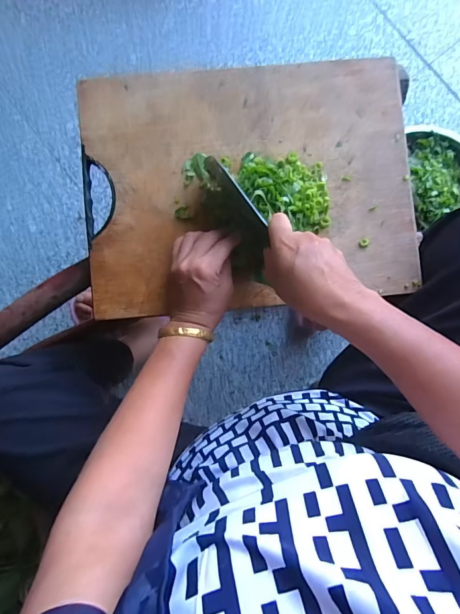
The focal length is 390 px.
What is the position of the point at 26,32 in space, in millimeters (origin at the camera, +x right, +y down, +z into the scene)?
(-493, -663, 939)

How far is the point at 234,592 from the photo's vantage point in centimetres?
17.9

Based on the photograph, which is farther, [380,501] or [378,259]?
[378,259]

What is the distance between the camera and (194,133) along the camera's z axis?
18.76 inches

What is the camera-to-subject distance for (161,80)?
18.97 inches

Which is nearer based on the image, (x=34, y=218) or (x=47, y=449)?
(x=47, y=449)

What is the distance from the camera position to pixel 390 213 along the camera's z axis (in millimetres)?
473

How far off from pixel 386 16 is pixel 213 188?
0.785 m

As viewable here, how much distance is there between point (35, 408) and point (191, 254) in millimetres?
264

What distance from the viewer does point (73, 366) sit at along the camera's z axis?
519mm

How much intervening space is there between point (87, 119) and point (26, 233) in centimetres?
51.7

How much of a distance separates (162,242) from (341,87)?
0.293 metres

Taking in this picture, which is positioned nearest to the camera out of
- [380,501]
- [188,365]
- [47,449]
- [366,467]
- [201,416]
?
[380,501]

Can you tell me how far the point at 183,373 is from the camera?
388 mm

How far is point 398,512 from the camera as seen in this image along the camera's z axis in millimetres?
199

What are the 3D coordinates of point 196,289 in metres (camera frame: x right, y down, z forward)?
(-0.035, -0.018, 0.405)

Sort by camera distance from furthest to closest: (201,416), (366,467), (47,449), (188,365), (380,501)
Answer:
(201,416)
(47,449)
(188,365)
(366,467)
(380,501)

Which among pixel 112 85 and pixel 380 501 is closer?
pixel 380 501

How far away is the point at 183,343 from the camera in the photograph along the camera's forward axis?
39.9 cm

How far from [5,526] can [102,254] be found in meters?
0.477

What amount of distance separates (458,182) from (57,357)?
0.846 meters

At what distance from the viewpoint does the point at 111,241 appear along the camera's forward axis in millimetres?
469

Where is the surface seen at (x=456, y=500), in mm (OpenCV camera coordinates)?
(120, 103, 206)
